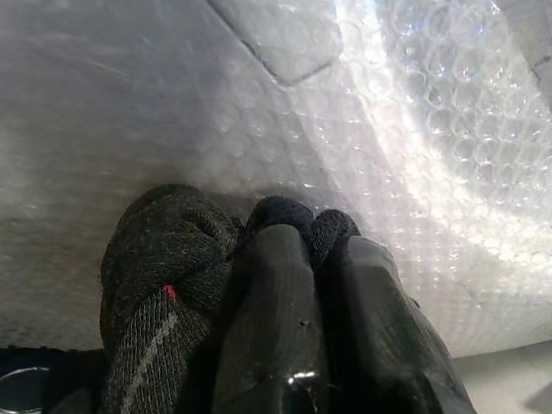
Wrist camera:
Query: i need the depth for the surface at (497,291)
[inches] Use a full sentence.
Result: In camera coordinates, the surface at (497,291) has a depth of 7.7 inches.
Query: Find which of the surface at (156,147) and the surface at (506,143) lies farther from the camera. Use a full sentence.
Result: For the surface at (156,147) versus the surface at (506,143), the deeper object is the surface at (506,143).
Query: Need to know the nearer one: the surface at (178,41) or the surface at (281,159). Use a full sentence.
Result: Of the surface at (178,41) and the surface at (281,159), the one in front from the camera's view is the surface at (178,41).
